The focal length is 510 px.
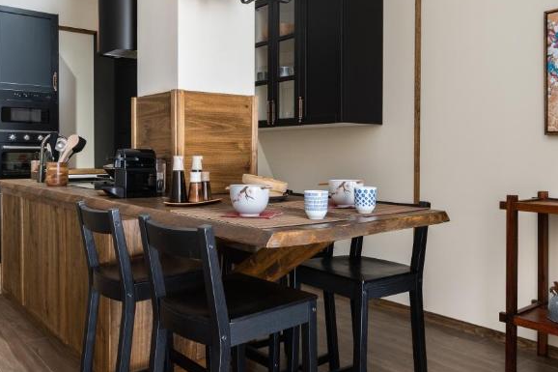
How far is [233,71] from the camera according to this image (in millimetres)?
2762

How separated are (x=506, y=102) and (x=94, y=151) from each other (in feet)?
16.0

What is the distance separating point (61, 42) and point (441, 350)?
522cm

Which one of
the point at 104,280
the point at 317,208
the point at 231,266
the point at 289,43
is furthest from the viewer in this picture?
the point at 289,43

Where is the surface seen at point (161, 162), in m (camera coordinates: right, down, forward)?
(-0.57, -0.11, 2.42)

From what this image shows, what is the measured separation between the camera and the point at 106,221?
1.67 m

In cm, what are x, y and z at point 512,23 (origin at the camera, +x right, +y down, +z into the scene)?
(130, -91, 284)

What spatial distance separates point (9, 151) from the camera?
499 cm

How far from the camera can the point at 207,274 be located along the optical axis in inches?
52.7

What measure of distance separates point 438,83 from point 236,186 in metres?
2.09

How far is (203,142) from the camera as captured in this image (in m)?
2.61

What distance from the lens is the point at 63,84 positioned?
591 centimetres

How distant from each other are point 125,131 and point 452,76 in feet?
13.6

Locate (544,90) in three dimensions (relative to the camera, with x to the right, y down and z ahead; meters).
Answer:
(1.40, -0.51, 2.72)

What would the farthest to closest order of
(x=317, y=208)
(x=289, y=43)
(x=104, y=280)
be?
1. (x=289, y=43)
2. (x=104, y=280)
3. (x=317, y=208)

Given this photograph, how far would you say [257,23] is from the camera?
381 cm

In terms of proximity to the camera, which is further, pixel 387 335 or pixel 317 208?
pixel 387 335

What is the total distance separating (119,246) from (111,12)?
197cm

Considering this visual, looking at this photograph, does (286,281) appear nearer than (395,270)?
No

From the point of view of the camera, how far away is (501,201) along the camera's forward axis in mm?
2817

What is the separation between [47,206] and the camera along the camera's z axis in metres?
2.82

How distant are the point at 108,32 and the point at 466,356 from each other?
2.82 metres

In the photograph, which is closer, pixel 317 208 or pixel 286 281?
pixel 317 208
